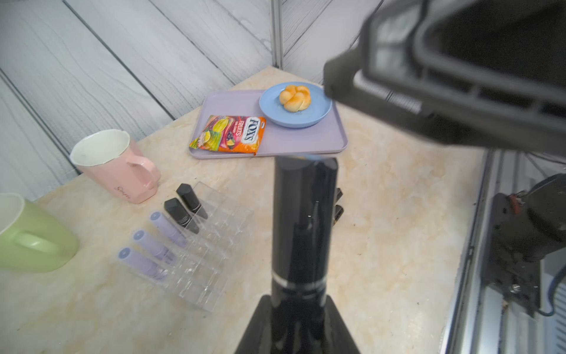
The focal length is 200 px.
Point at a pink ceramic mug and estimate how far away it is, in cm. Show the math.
Pixel: (119, 171)
Opposite edges: (103, 186), (134, 142)
Size in the image = √((134 − 103)² + (186 − 142)²) = 54 px
Real size ≈ 7.9 cm
Depth = focal length × real size ÷ size in the image = 200 × 7.9 ÷ 54 = 29.3 cm
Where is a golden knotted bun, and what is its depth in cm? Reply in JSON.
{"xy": [295, 97], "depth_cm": 51.6}
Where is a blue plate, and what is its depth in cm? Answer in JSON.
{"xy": [318, 112], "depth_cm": 52.1}
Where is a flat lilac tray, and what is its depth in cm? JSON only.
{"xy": [306, 144], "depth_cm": 46.7}
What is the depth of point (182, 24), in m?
0.50
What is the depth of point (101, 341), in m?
0.25
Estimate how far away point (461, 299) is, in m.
0.29
